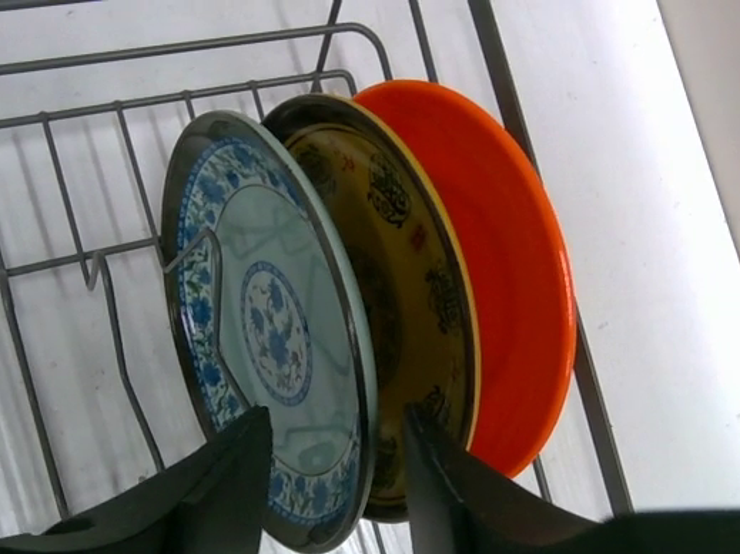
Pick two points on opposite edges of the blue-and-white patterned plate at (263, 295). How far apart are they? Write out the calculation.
Physical span ≈ 14.1 cm
Edge pixels: (207, 115), (334, 546)
Span in pixels = sqrt((334 - 207)^2 + (546 - 115)^2) = 449 px
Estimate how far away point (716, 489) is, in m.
0.337
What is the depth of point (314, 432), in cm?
19.4
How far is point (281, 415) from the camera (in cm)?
21.2
